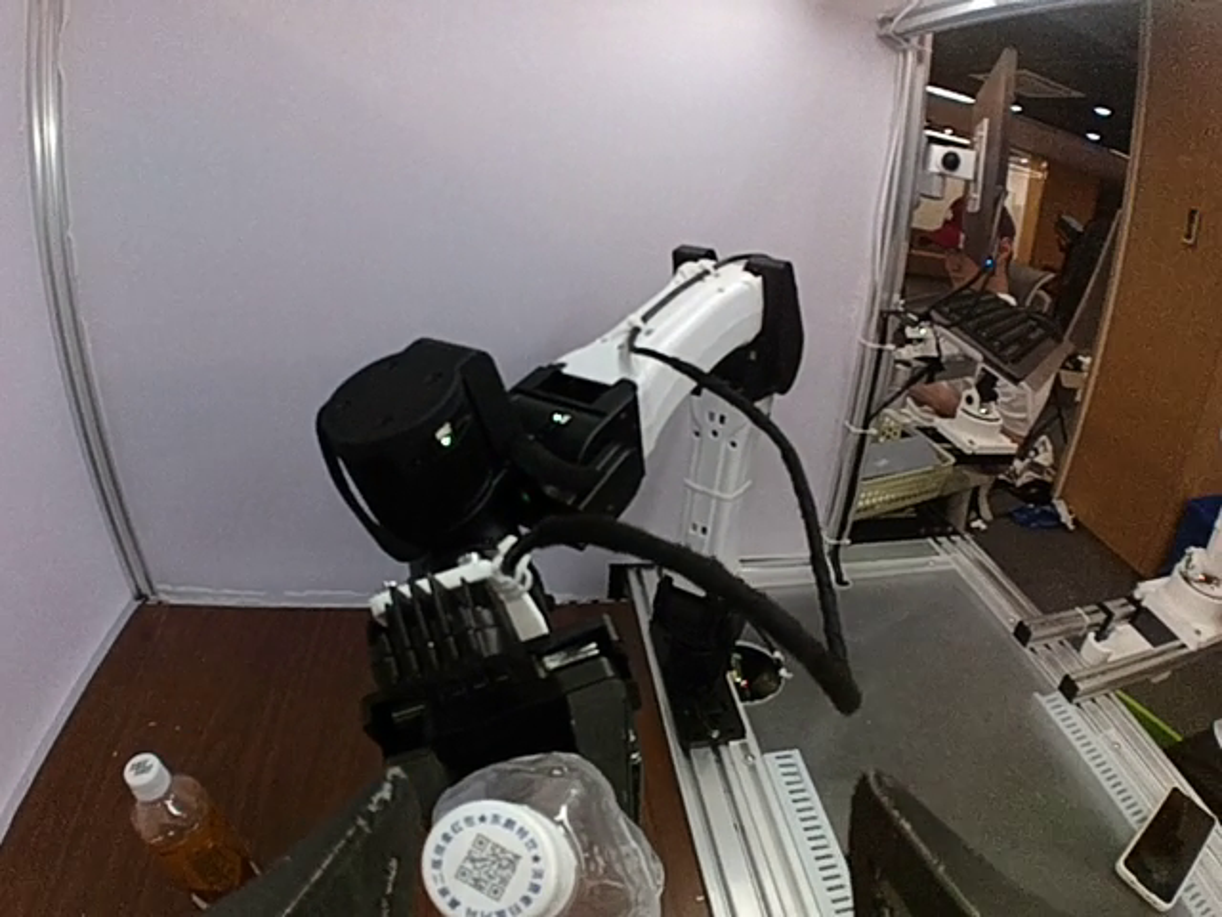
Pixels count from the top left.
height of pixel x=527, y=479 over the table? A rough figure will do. ~15 inches
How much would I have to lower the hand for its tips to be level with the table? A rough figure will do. ~17 inches
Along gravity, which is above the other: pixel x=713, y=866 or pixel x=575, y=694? pixel x=575, y=694
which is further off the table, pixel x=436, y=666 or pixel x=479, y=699 pixel x=436, y=666
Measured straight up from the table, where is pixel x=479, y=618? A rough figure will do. ~16 inches
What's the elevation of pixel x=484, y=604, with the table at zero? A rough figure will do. ~16 inches
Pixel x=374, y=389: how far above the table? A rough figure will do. ~17 inches
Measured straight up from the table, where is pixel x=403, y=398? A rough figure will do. ~17 inches
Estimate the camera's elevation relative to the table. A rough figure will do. ~20 inches
